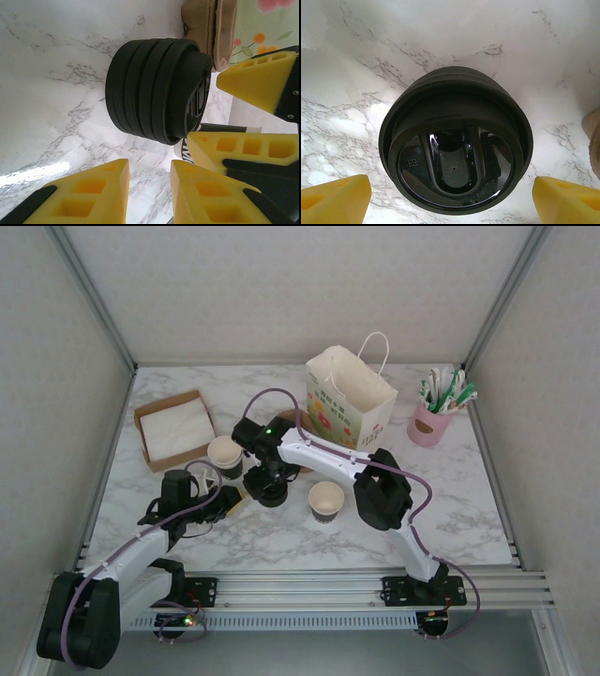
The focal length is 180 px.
### How far is the top lid at (455, 163) from me, looking through this camera (inches)? Format: JSON
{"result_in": 3.6}

### Horizontal and vertical move so the jaws point at the top lid at (455, 163) (inches)? Format: JSON Use signs: + is right and up.
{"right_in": 0.1, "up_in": 0.4}

